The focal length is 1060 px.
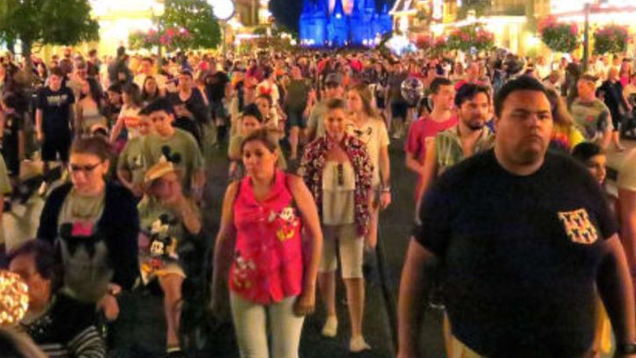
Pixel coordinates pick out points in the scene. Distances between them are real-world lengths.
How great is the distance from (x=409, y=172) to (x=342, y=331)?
968 centimetres

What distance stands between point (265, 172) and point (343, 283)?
419 centimetres

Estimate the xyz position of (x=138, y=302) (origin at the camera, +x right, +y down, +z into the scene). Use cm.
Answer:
(-149, 103, 884)

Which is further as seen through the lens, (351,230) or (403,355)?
(351,230)

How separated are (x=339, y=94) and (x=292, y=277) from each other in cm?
633

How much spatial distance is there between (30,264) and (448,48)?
64424 mm

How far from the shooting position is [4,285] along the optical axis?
361 centimetres

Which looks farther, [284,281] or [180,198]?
[180,198]

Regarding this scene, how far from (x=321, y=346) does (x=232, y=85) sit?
14.5 metres

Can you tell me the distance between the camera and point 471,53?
5948 centimetres

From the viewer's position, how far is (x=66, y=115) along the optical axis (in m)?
13.9

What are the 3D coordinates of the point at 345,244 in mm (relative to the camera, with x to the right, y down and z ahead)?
(198, 467, 7529)

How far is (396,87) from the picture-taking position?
2231 centimetres

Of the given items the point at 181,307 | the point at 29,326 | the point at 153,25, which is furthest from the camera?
the point at 153,25

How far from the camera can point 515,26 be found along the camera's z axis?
75476mm

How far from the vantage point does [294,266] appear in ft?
17.7

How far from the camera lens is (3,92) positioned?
51.8 ft

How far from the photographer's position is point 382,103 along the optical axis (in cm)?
2772

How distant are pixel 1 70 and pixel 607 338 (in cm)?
1474

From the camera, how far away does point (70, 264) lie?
5.23 metres

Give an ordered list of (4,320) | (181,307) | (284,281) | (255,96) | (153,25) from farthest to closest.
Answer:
(153,25) → (255,96) → (181,307) → (284,281) → (4,320)

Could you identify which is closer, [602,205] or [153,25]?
[602,205]

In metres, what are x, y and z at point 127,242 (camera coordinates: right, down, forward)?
(-0.98, 0.33, 5.43)
